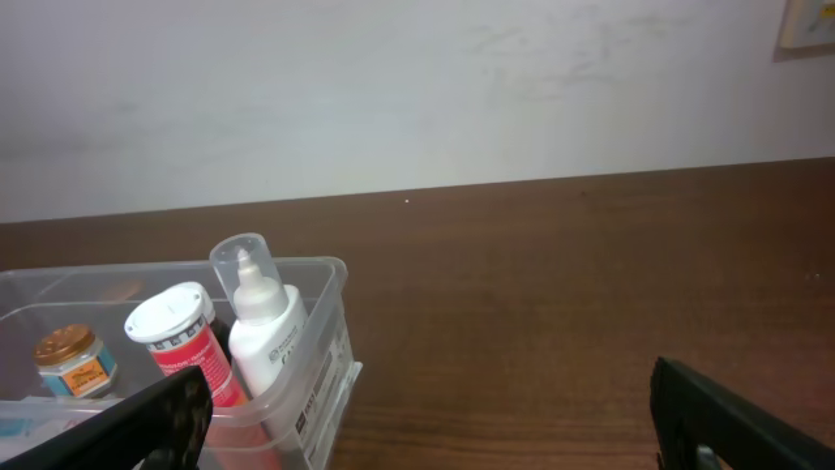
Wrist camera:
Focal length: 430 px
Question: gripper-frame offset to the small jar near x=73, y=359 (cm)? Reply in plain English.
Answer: The fingertips will meet the small jar near x=73, y=359 after a gripper-frame move of 27.2 centimetres left, 15.9 centimetres down and 18.8 centimetres forward.

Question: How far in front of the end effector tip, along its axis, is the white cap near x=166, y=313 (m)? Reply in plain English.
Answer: In the gripper's forward direction, the gap from the tips to the white cap near x=166, y=313 measures 0.092 metres.

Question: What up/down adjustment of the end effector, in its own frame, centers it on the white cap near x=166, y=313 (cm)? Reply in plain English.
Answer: For the arm to point straight at the white cap near x=166, y=313, its up/down shift in the gripper's frame is 4.6 centimetres down.

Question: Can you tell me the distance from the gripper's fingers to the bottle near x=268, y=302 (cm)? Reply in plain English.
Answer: Measured from the fingertips, the bottle near x=268, y=302 is 17.1 centimetres away.

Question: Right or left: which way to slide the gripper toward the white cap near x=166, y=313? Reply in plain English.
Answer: With the gripper as reference, the white cap near x=166, y=313 sits to the left.

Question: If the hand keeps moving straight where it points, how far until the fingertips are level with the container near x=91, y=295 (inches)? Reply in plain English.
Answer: Only counting the approach direction, the container near x=91, y=295 is forward of the fingertip plane by 8.6 inches.

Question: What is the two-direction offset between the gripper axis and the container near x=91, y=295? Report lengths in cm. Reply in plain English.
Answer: Aligning the claw with the container near x=91, y=295 in the gripper frame takes 26.7 centimetres left and 11.9 centimetres down.

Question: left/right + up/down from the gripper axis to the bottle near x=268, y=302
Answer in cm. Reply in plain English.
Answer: To center the bottle near x=268, y=302 on the tool axis, the gripper moves 8.5 centimetres left and 6.6 centimetres down.

